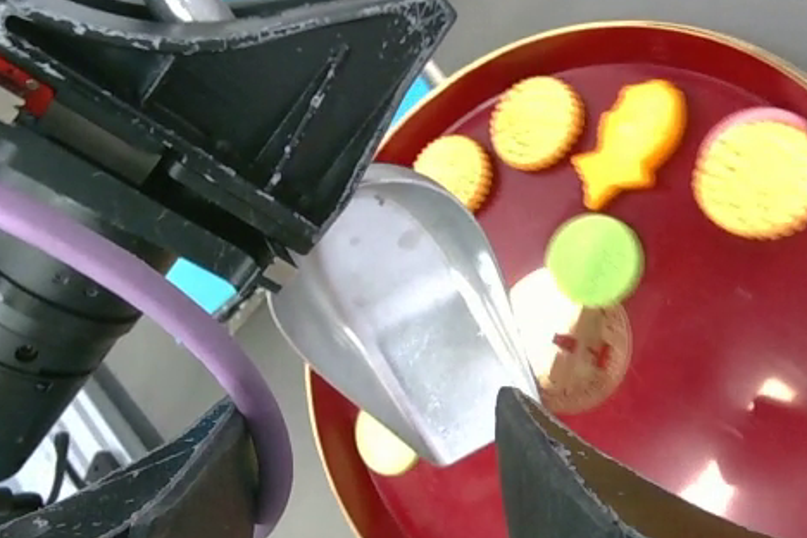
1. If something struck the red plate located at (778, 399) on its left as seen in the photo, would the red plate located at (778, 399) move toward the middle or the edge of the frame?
the edge
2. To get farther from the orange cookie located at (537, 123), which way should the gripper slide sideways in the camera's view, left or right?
left
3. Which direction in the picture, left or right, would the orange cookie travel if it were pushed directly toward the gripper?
left
